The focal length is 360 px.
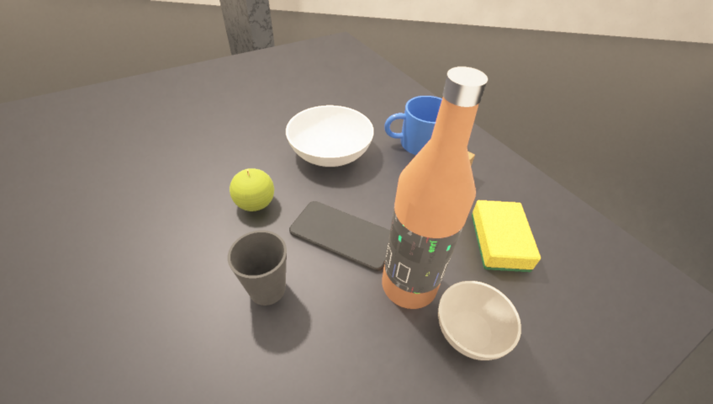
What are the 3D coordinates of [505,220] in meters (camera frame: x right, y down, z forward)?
(0.220, 0.028, 0.528)

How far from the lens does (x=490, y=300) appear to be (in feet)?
1.478

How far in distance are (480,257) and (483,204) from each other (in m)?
0.081

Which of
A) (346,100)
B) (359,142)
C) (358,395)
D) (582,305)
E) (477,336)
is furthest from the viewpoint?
(346,100)

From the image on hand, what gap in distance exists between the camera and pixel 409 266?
399 mm

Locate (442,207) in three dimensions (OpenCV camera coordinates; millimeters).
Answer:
(78, 5, 326)

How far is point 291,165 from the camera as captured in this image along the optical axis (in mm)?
647

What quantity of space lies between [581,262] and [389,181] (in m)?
0.316

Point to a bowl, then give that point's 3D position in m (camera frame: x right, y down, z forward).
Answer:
(478, 321), at (0.154, 0.150, 0.452)

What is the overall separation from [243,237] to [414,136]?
0.367m

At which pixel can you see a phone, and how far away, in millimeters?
[342, 235], 532 millimeters

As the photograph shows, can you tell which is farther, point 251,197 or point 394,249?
point 251,197

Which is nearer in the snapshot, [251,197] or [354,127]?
[251,197]

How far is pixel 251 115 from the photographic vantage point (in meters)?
0.749

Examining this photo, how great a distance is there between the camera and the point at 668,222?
165.7 cm

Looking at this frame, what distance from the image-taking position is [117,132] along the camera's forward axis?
69.3cm

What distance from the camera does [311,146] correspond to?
0.679 metres

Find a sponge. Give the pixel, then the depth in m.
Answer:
[504, 236], 0.507 m

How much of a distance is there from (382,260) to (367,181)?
0.170m

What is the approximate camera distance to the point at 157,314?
44.7 centimetres
